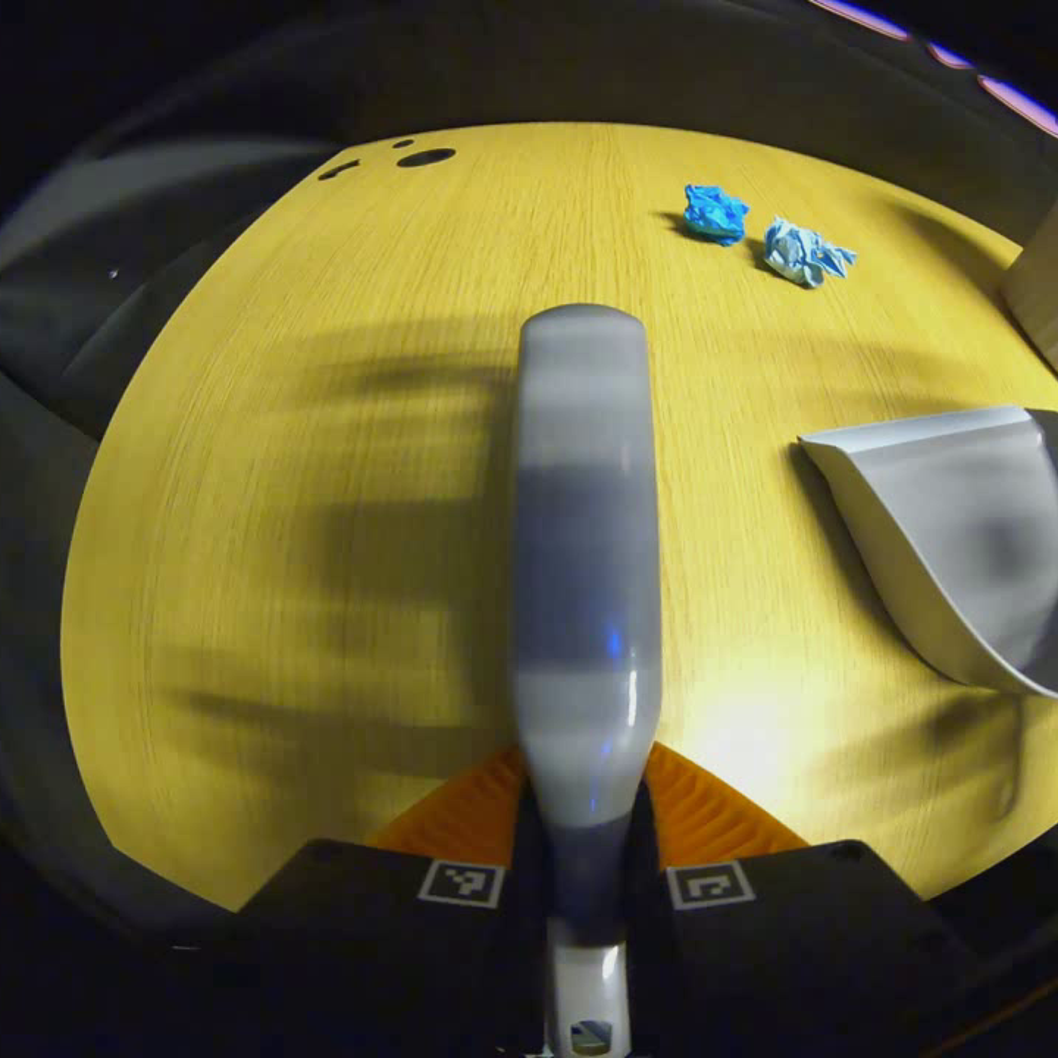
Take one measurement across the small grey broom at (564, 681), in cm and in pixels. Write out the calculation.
Physical size ≈ 3.5 cm
Endpoints: (510, 681), (660, 681)
Size in the image = 660 - 510 = 150 px
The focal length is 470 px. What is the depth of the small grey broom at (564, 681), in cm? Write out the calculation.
Depth = focal length * physical size / size in the image = 470 * 3.5 / 150 = 11.0 cm
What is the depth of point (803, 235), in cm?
18.5
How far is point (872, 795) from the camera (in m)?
0.14
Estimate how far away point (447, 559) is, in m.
0.16
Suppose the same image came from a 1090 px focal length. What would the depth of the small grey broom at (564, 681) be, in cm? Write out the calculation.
Depth = focal length * physical size / size in the image = 1090 * 3.5 / 150 = 25.4 cm
